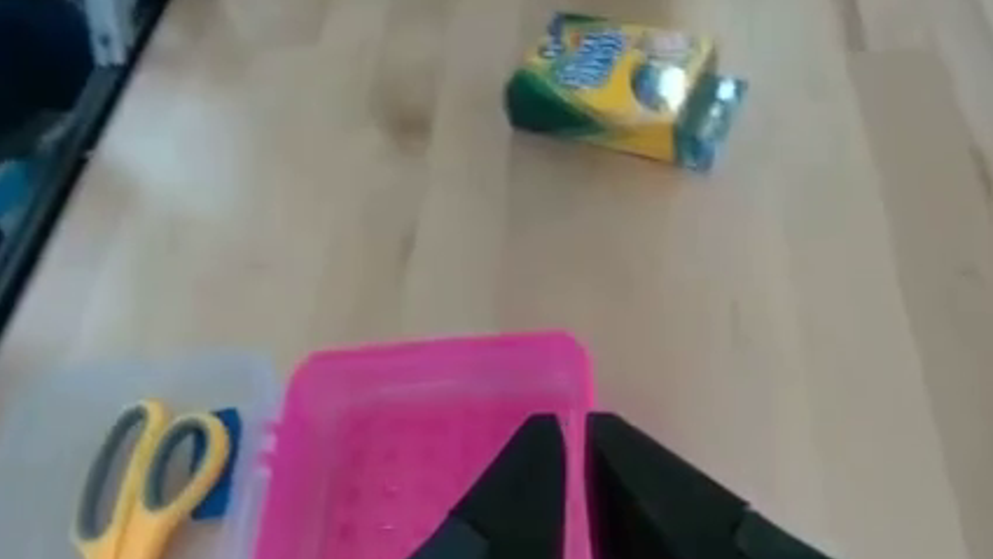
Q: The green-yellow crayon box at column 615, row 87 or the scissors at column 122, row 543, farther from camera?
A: The green-yellow crayon box.
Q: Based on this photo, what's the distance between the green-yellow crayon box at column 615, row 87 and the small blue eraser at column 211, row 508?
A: ~288mm.
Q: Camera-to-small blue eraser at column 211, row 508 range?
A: ~336mm.
